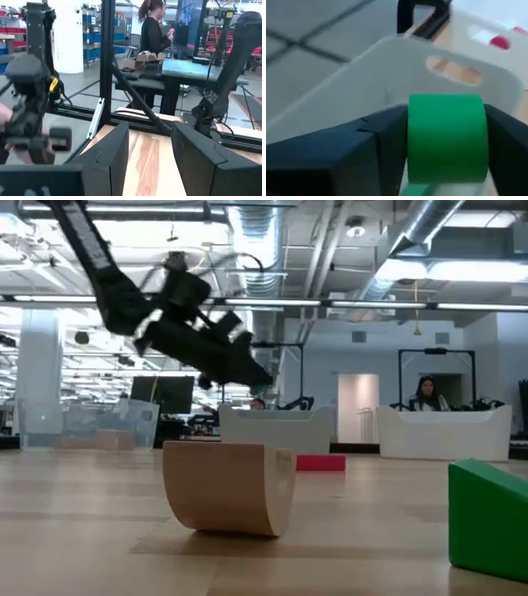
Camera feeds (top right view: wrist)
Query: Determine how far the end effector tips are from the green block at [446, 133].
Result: about 20 millimetres
